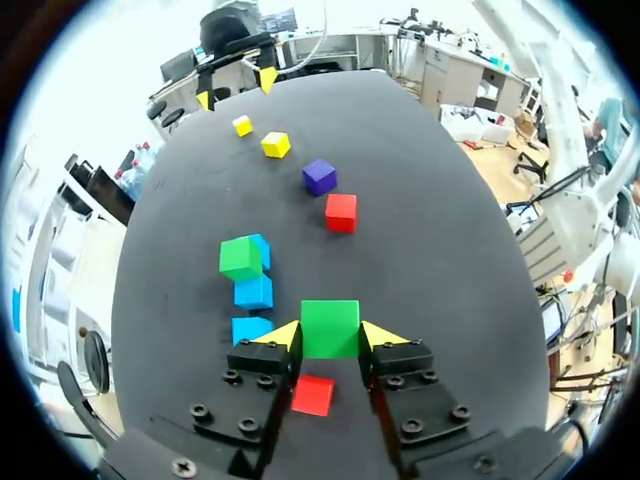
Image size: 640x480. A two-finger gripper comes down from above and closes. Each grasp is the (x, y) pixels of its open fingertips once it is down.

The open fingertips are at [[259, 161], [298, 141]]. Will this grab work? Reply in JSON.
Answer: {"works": true}

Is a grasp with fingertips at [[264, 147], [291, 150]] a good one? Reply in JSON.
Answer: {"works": true}

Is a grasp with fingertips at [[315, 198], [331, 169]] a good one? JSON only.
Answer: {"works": true}

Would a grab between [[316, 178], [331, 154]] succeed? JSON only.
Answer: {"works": false, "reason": "finger_hits_object"}

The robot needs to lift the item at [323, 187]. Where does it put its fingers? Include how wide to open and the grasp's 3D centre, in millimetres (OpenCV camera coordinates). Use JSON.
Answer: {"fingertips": [[303, 192], [336, 172]], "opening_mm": 54, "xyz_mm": [-12, -82, 267]}

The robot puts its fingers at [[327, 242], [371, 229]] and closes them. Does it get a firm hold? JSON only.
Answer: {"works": false, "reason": "slips"}

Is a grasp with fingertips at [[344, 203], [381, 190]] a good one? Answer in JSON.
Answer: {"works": false, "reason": "finger_hits_object"}

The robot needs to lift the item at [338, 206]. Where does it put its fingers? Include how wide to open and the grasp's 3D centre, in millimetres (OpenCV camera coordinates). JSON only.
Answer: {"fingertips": [[319, 216], [365, 218]], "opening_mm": 53, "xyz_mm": [15, -31, 240]}

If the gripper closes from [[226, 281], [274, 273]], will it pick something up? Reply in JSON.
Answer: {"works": true}

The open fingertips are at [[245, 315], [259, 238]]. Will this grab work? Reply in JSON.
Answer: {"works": true}

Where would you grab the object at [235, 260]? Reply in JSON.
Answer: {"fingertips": [[226, 279], [273, 274]]}

